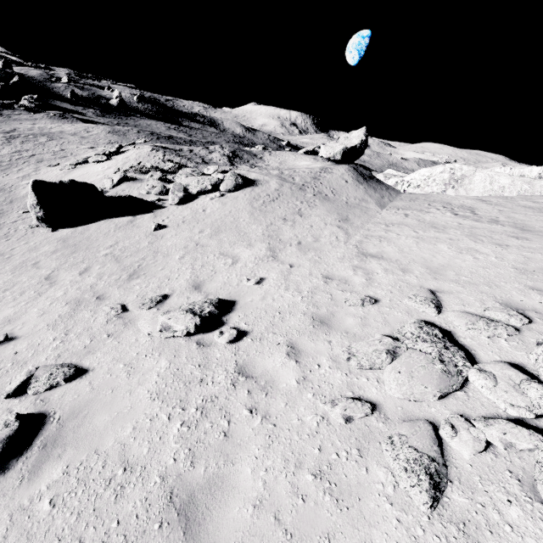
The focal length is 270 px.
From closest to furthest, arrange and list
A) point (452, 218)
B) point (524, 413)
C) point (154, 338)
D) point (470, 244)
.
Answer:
1. point (524, 413)
2. point (154, 338)
3. point (470, 244)
4. point (452, 218)

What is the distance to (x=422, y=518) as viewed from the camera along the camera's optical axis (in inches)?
119

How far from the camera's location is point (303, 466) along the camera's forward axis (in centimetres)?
363

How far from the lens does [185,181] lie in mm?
16406

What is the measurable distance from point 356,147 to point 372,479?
2472cm

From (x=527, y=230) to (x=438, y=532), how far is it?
37.4 ft

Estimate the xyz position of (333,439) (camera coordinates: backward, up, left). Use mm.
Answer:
(-3904, -2410, -885)

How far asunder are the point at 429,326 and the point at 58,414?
7.06 m

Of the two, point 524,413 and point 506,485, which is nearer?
point 506,485

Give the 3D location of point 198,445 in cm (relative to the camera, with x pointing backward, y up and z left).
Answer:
(-405, -259, 109)

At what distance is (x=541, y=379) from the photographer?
166 inches

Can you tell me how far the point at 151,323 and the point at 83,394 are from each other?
191 centimetres

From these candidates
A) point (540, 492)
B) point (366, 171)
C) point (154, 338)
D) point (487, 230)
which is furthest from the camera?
point (366, 171)

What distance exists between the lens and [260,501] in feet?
10.9

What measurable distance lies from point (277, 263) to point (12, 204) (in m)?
17.8

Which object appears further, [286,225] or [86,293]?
[286,225]

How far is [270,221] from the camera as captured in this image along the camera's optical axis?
12922 millimetres

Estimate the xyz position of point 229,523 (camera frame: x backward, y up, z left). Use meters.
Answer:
(-3.17, -2.95, 0.49)

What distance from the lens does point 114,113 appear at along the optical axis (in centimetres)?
7081

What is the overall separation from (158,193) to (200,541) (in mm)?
15989

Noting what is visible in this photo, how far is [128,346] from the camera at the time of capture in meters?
6.18

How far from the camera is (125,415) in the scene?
463 cm

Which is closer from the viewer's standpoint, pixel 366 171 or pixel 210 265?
pixel 210 265
